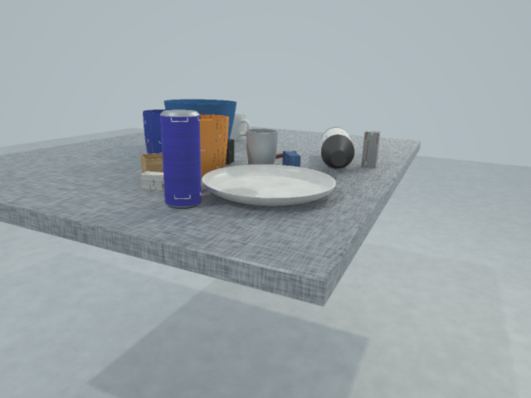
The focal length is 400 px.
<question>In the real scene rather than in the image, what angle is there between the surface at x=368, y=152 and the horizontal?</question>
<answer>roughly 90 deg</answer>
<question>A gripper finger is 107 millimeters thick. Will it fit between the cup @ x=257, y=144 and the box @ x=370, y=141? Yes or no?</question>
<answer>yes</answer>
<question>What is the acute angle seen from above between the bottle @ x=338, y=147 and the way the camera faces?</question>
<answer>roughly 7 deg</answer>
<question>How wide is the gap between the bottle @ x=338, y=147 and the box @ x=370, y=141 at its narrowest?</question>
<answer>roughly 19 millimeters</answer>
